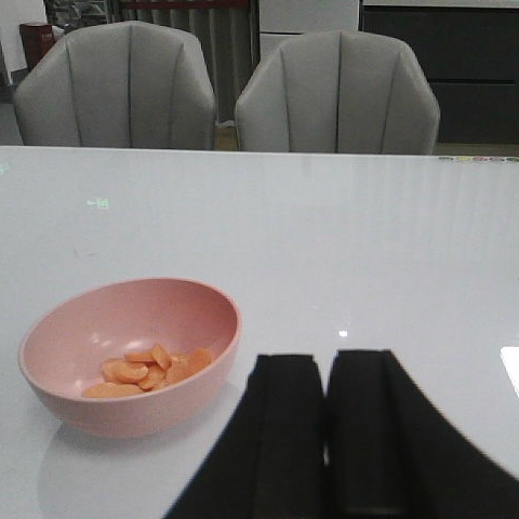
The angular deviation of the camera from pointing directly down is 62°.
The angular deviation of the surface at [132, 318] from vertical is 33°.
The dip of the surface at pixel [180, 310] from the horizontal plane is 62°.
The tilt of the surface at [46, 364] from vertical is 30°.
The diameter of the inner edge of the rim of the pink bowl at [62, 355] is 12.8 cm.
